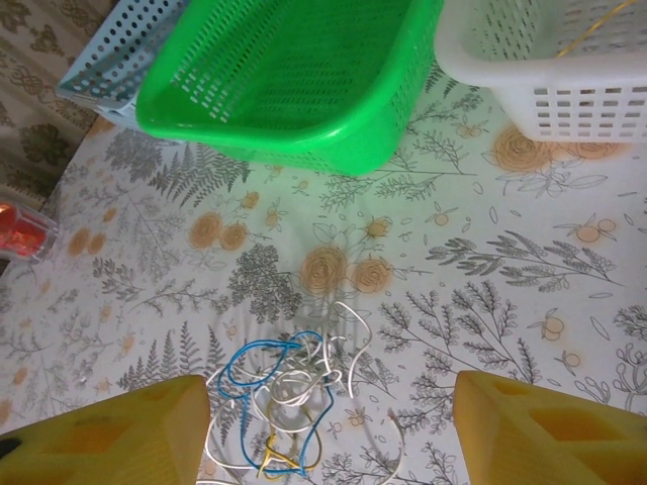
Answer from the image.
Input: Going 200 millimeters along the direction the fingers point: short of the green basket @ x=293, y=70 still?
Output: Yes.
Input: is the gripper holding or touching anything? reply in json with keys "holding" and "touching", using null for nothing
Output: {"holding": null, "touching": null}
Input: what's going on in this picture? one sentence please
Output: a gripper with two yellow fingers is over a tangle of white, blue and yellow wires on a surface with a floral pattern, with blue, green and white plastic baskets behind it.
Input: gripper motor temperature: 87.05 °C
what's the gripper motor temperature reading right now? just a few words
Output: 87.05 °c
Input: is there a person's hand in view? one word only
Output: no
Input: Q: in the end effector's frame, how should the end effector translate to align with the green basket @ x=293, y=70? A rough figure will do.
Output: Needs 34 millimeters to the left and 60 millimeters up to point at the green basket @ x=293, y=70.
